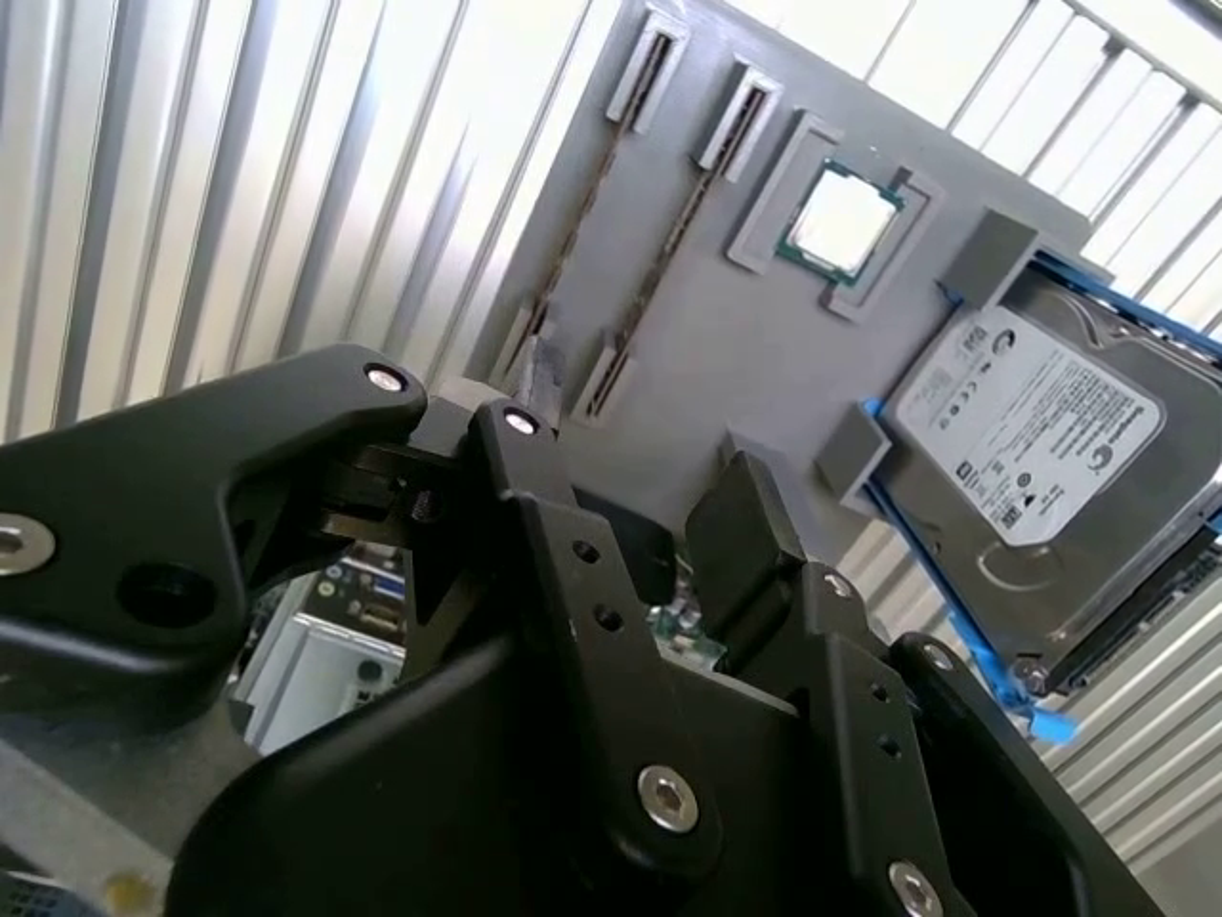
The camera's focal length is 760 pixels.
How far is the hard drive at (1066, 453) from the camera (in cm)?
22.8
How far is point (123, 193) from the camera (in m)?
0.286
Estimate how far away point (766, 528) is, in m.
0.131
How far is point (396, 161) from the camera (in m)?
0.284
